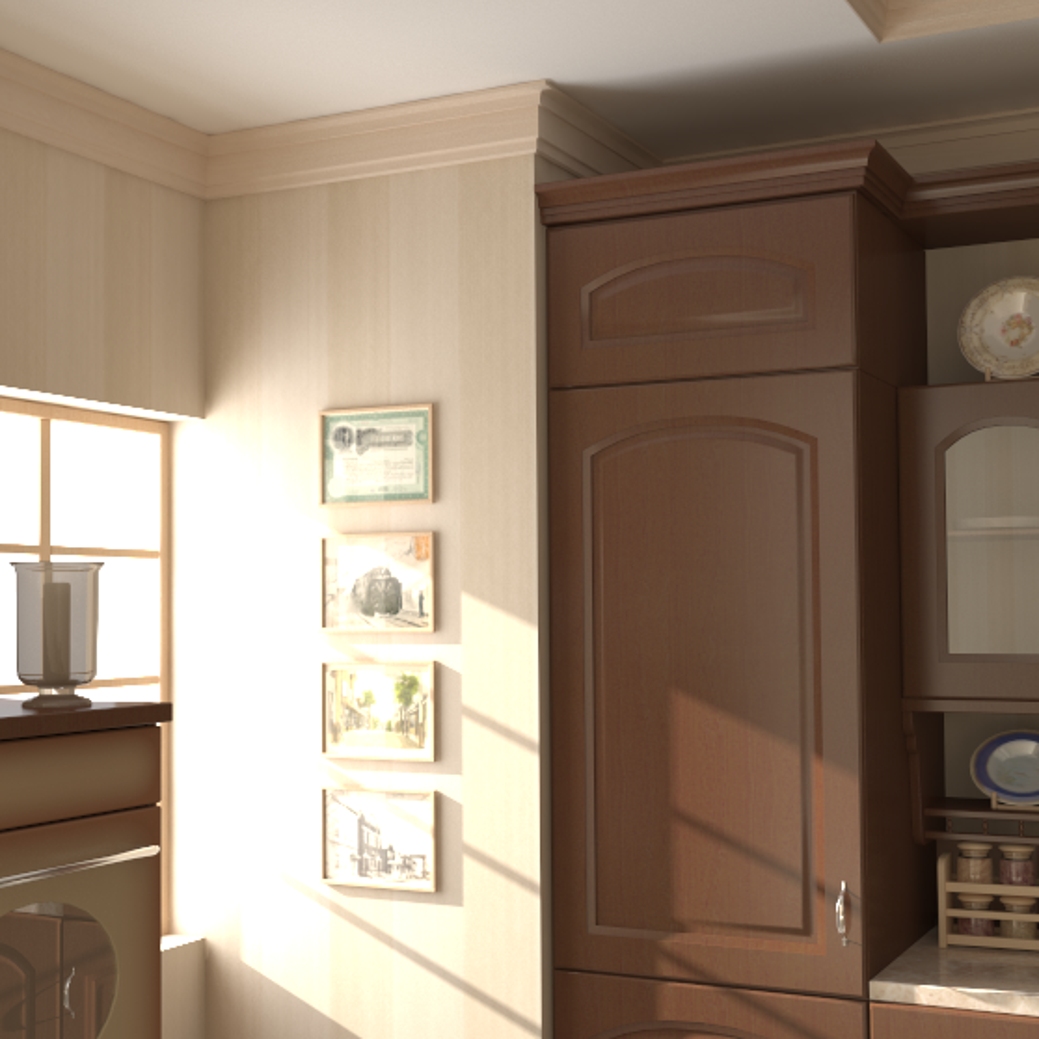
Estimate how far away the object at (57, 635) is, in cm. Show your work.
Endpoints: (59, 562), (59, 711)
Actual size ≈ 23.0 cm
Apparent size = 711 - 562 = 149 px
Focal length ≈ 1650 px
Depth = focal length × actual size / apparent size = 1650 × 23.0 / 149 = 254.7 cm
